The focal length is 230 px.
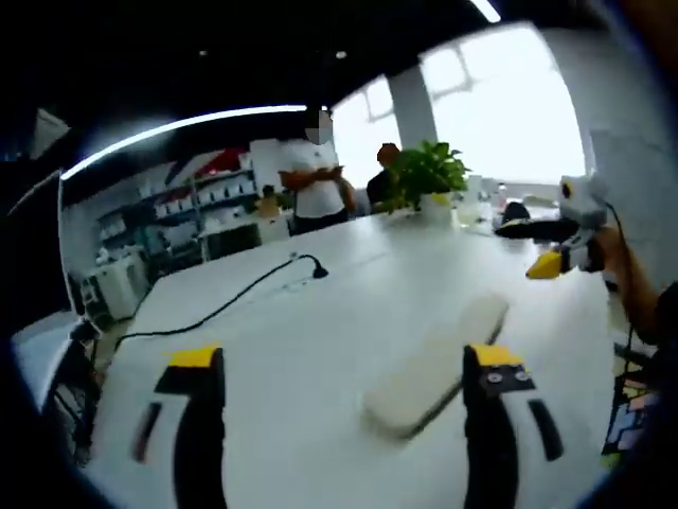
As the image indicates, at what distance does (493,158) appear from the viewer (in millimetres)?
1886

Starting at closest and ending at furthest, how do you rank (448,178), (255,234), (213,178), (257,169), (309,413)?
(309,413), (448,178), (255,234), (213,178), (257,169)

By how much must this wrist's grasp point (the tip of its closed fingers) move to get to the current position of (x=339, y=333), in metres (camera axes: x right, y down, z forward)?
(-0.008, 0.068, 0.184)

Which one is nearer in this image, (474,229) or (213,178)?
(474,229)

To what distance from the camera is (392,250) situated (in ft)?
2.16

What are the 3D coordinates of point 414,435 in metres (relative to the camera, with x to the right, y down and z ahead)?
(0.058, 0.157, 0.135)

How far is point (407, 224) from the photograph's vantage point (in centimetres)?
99.8

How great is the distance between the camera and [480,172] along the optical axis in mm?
2073

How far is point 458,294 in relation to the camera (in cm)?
35.3

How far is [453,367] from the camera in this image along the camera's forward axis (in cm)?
19.9

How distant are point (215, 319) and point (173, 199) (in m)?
4.66

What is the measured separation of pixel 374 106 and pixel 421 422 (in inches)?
145.58

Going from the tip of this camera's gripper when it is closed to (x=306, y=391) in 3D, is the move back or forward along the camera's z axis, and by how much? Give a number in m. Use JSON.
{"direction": "forward", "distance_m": 0.081}

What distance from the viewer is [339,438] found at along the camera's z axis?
144 millimetres

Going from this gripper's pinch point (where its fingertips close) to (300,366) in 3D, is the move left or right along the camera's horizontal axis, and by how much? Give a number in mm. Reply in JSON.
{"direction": "left", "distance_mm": 55}

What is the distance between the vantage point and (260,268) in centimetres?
67.9

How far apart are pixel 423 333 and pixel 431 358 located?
0.06 meters

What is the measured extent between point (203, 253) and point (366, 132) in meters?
3.07

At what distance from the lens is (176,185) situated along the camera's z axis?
135.89 inches

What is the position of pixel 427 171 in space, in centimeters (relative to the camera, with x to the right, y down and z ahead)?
(34.5, -34.3, 86.0)

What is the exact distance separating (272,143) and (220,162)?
4.158ft

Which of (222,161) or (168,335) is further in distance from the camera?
(222,161)

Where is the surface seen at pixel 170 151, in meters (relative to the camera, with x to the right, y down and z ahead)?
(-3.709, -2.113, 3.192)

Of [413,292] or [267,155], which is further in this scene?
[267,155]

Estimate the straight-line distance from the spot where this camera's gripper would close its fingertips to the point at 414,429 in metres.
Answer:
0.12

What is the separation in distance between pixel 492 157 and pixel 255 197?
14.179 ft

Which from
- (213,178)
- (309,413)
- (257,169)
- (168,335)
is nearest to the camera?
(309,413)
